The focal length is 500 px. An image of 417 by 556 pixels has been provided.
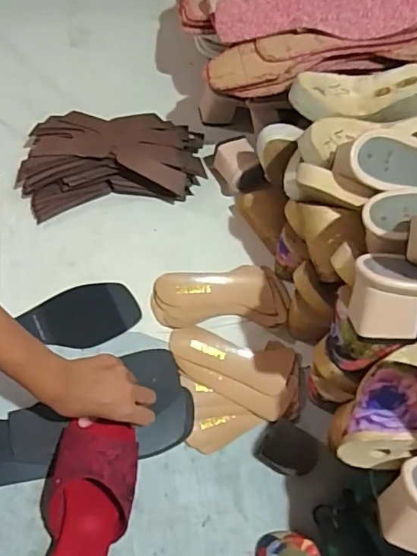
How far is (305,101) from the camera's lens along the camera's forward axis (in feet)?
1.943

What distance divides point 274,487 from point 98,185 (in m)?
0.450

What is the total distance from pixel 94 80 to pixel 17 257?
0.347m

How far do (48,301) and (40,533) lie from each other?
266 mm

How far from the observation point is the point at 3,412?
0.575 meters

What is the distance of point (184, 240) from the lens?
2.322 ft

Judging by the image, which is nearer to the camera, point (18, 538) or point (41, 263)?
point (18, 538)

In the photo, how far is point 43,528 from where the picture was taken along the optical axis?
0.544 m

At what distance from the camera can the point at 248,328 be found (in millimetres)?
672

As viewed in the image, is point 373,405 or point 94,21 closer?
point 373,405

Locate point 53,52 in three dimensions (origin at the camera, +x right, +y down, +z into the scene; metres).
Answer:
(-0.255, -0.372, 0.787)

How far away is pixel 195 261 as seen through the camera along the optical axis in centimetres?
68.7

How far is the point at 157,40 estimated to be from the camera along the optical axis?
0.853 metres

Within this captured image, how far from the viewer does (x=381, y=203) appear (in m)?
0.483

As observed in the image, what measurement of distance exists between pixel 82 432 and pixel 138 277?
21.3 cm

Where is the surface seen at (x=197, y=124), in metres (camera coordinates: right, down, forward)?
(-0.020, -0.250, 0.807)

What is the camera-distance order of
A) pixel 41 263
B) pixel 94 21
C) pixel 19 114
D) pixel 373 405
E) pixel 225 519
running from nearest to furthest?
pixel 373 405 < pixel 225 519 < pixel 41 263 < pixel 19 114 < pixel 94 21

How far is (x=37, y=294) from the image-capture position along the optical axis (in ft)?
2.057

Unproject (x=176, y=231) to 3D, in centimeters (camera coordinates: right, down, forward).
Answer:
(-4.8, -6.7, 71.3)

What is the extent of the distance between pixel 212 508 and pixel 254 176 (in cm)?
42.5

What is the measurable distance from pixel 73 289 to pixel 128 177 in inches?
6.83

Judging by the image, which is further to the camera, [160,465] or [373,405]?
[160,465]

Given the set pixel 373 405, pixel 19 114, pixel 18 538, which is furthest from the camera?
pixel 19 114
